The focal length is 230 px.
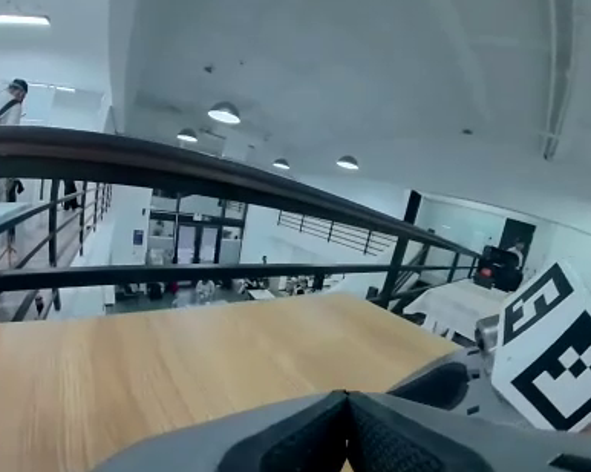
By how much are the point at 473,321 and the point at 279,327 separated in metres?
0.84

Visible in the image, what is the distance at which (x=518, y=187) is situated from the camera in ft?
11.33

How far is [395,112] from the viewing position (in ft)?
13.33

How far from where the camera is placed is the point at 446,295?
2.892ft

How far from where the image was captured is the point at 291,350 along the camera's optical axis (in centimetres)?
31.3

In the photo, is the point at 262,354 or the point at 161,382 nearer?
the point at 161,382

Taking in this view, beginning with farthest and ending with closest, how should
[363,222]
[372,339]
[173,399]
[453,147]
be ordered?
[453,147], [363,222], [372,339], [173,399]

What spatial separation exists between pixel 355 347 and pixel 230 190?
1.323 ft

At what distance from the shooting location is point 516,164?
3.46 meters

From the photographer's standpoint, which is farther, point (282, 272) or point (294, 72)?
point (294, 72)

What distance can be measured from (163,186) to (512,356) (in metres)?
0.53

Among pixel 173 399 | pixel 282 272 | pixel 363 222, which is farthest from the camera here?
pixel 363 222

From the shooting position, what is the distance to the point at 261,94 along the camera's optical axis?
4.57 metres

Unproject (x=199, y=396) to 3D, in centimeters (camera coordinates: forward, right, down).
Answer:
(20.1, -10.6, 15.8)

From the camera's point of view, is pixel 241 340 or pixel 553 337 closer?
pixel 553 337

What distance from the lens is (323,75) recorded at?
3.66 metres

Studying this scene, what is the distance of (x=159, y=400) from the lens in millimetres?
183

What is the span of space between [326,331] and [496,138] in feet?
17.52

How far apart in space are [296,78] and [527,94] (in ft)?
12.25

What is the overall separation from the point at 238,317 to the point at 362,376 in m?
0.23

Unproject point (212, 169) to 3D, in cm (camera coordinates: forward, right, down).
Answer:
(46.7, -16.8, -13.4)

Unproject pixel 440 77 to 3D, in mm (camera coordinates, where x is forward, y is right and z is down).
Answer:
(2779, 1999, -2493)

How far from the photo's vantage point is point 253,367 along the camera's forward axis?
263 millimetres
